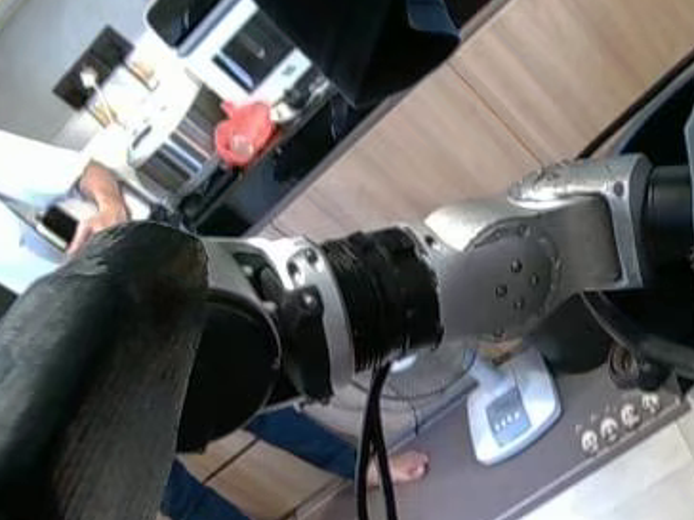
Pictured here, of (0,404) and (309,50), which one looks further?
(309,50)

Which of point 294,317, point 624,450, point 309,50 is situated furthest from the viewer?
point 624,450

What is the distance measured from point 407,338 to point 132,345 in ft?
0.773

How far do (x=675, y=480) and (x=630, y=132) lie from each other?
902 mm

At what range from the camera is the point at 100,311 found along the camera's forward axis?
0.241ft

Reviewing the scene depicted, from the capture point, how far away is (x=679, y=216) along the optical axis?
0.997ft

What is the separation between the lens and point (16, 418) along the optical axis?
0.208 feet

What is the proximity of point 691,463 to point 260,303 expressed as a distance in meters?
1.082

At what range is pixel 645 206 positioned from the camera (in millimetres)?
314

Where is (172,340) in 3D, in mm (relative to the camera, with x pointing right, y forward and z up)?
(-19, 89, -9)

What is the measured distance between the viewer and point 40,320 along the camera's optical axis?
0.072 m

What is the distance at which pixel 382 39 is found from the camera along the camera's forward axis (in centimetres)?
57.1

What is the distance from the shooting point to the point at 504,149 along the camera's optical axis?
4.729 feet

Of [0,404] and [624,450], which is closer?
[0,404]

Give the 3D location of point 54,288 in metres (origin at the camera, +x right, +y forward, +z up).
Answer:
(-0.028, 0.077, -0.003)

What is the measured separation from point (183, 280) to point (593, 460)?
1.339m

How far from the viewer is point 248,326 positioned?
27.3 cm

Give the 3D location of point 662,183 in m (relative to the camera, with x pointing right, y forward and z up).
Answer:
(0.132, 0.311, 0.032)

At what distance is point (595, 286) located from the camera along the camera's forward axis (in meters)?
0.330

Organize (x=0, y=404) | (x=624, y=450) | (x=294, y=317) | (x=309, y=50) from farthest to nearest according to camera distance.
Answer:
(x=624, y=450)
(x=309, y=50)
(x=294, y=317)
(x=0, y=404)

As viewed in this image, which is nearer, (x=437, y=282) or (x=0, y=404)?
(x=0, y=404)

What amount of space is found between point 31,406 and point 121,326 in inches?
0.46
